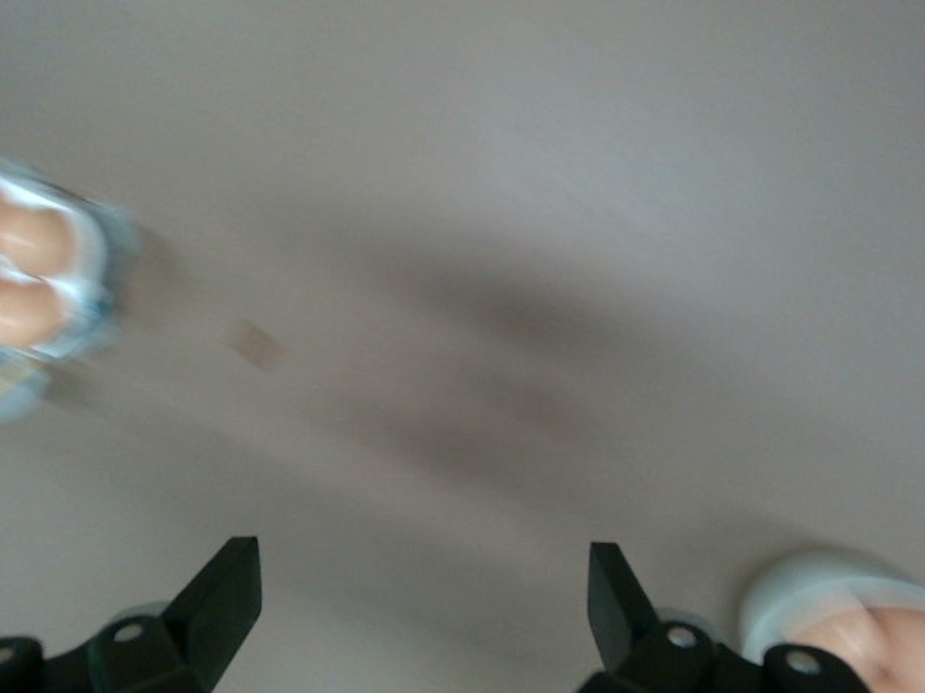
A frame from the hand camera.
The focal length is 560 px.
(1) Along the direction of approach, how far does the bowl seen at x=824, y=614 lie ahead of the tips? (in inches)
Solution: 4.2
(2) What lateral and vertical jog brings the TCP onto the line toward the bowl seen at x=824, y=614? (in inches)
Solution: 7.6 to the right; 3.5 down
